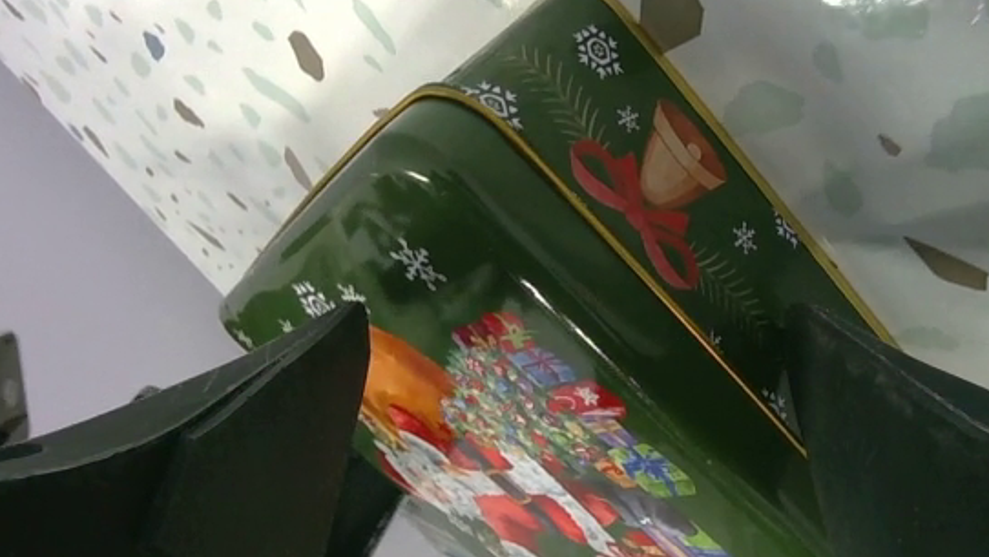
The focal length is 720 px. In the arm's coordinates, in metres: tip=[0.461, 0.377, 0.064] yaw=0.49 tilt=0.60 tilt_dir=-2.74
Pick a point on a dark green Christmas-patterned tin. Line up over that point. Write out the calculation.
Dark green Christmas-patterned tin: at (573, 265)
Where the gripper would land: (575, 322)
Offset right in the picture ≈ 0.003 m
Offset up in the picture ≈ 0.025 m
Picture right, in the arm's axes = (cos(yaw), sin(yaw)) = (cos(0.49), sin(0.49)) = (0.882, 0.471)
Picture up, in the arm's axes = (-sin(yaw), cos(yaw)) = (-0.471, 0.882)
Move = offset right × picture right + offset up × picture up = 0.003 × (0.882, 0.471) + 0.025 × (-0.471, 0.882) = (-0.009, 0.023) m
Target = tip + move = (0.461, 0.377) + (-0.009, 0.023) = (0.452, 0.400) m
Length of the move = √((-0.009)² + 0.023²) = 0.025 m
Lined up already (within 0.02 m)? 0.025 ≥ 0.02, so no
